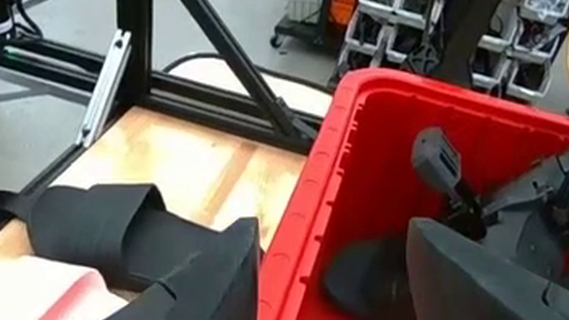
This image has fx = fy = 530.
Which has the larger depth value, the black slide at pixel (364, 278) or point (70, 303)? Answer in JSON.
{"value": "black slide at pixel (364, 278)"}
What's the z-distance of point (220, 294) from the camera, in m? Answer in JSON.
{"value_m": 0.070}
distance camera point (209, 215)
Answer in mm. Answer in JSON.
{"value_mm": 567}
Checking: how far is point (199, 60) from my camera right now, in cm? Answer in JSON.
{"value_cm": 80.1}
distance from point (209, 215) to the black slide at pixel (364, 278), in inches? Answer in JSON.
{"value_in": 7.3}
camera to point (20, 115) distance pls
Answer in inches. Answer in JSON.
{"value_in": 78.9}
